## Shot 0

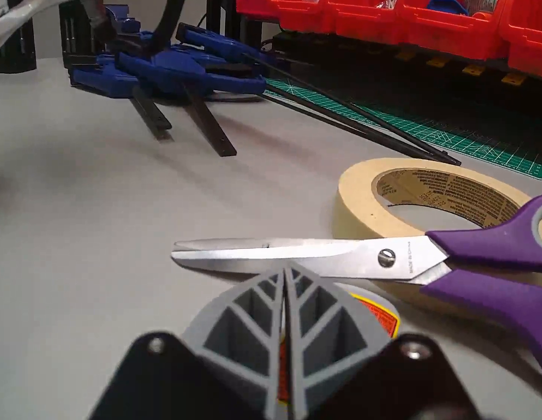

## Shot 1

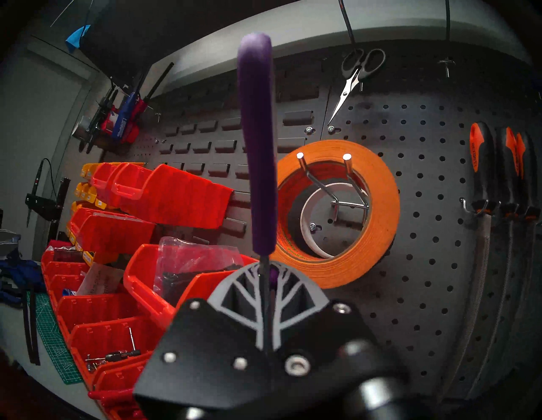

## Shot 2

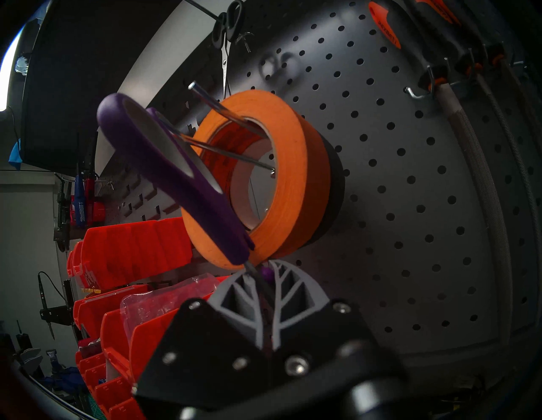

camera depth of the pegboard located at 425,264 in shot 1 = 21.0 centimeters
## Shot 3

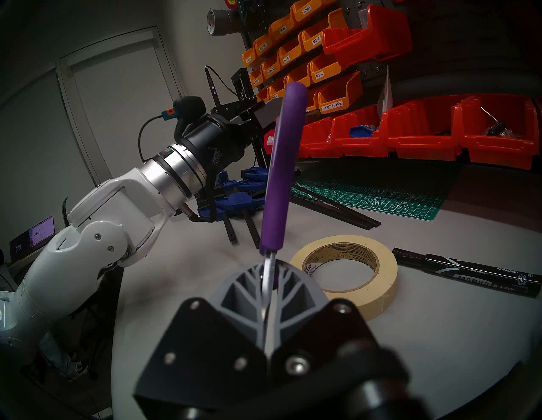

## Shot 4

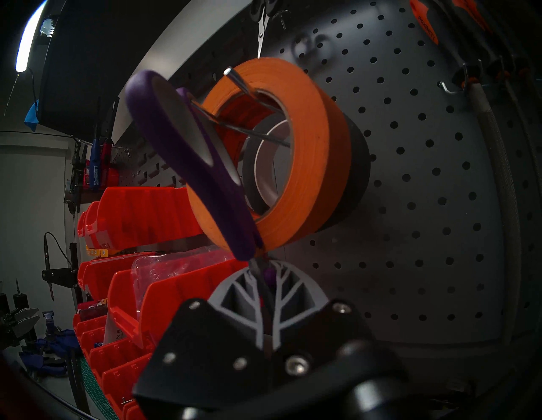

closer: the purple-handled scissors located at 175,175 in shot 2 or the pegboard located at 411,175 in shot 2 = the purple-handled scissors
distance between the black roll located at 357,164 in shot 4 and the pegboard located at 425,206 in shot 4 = 8.5 centimeters
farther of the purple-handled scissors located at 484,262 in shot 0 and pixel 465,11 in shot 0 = pixel 465,11 in shot 0
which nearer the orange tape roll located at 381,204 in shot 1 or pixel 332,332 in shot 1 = pixel 332,332 in shot 1
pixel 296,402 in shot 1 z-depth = 4.1 centimeters
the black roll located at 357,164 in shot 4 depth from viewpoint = 13.6 centimeters
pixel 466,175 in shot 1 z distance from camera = 20.4 centimeters
